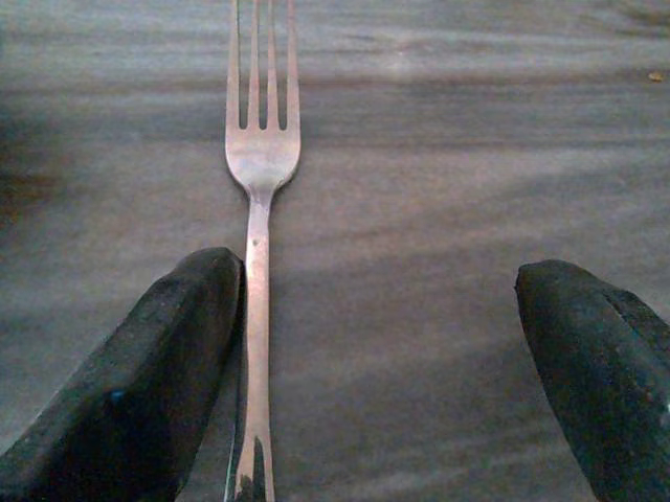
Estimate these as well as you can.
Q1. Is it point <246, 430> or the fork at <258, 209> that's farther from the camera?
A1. fork at <258, 209>

